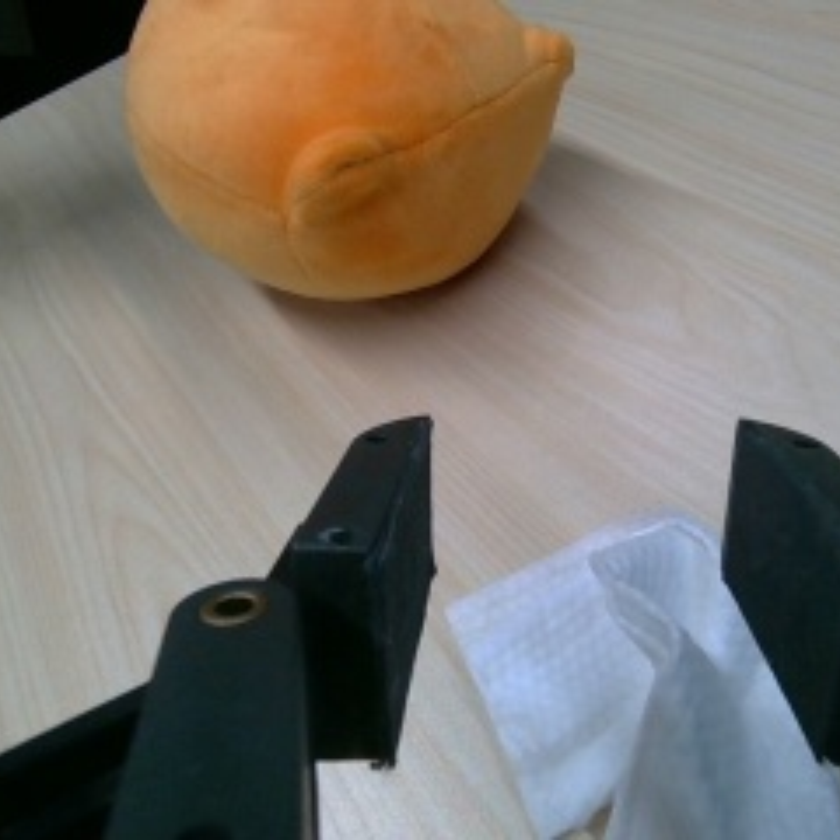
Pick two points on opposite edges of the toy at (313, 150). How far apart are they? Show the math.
Physical span ≈ 12.4 cm
Edges: (134, 150), (544, 150)
Span in the image = 544 - 134 = 410 px
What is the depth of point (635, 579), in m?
0.16
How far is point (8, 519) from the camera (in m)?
0.25
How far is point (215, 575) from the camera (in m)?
0.21
